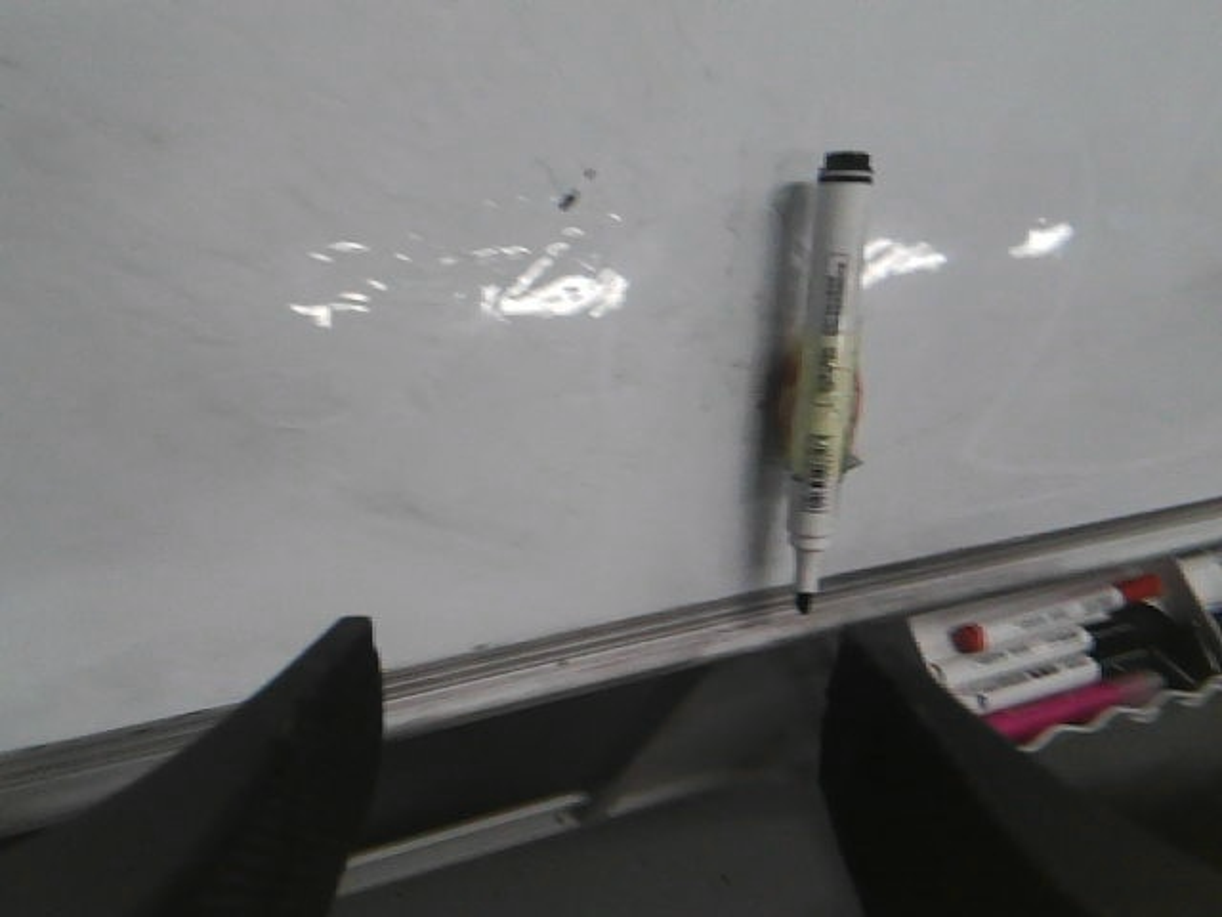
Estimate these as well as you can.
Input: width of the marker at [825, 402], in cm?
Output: 1.6
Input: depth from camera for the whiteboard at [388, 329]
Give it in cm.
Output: 24.2
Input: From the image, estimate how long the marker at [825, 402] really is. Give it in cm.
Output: 13.7
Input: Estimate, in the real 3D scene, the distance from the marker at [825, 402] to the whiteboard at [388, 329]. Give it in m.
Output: 0.125
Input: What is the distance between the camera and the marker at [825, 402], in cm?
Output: 27.4
